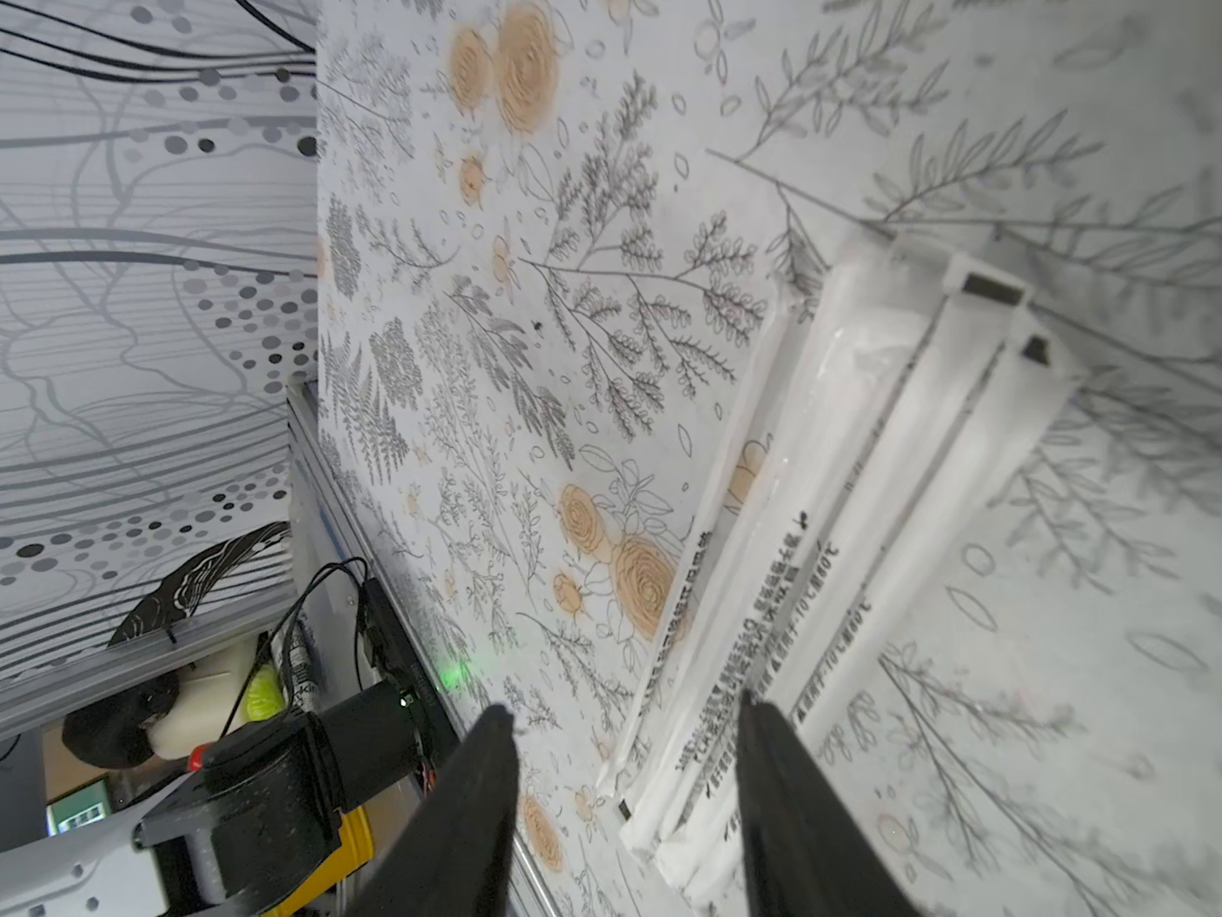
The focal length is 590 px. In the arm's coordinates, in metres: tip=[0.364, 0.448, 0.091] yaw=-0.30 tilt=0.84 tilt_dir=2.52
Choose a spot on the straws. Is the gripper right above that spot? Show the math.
Straws: pixel (841, 468)
Where the gripper would land: (852, 572)
Offset right in the image: about -0.005 m
Offset up in the image: about 0.025 m
Image right, in the arm's axes = (cos(yaw), sin(yaw)) = (cos(-0.30), sin(-0.30)) = (0.955, -0.296)
Image up, in the arm's axes = (-sin(yaw), cos(yaw)) = (0.296, 0.955)
Move = offset right * image right + offset up * image up = -0.005 * (0.955, -0.296) + 0.025 * (0.296, 0.955) = (0.003, 0.025) m
New position = tip + move = (0.364, 0.448) + (0.003, 0.025) = (0.367, 0.473) m
Length of the move = sqrt(0.003^2 + 0.025^2) = 0.025 m
Lined up (within 0.02 m)? 0.025 >= 0.02, so no
